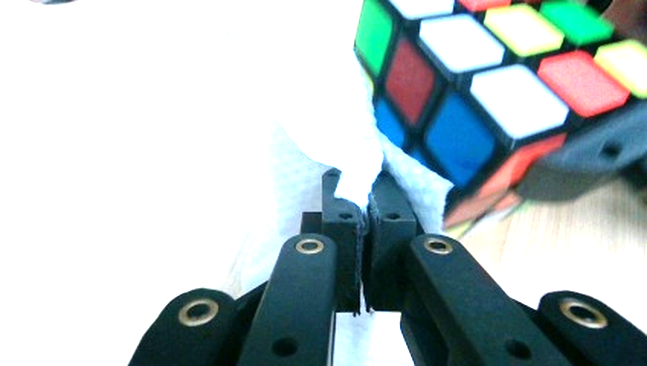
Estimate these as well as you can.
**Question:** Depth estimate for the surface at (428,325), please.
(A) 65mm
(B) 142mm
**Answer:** A

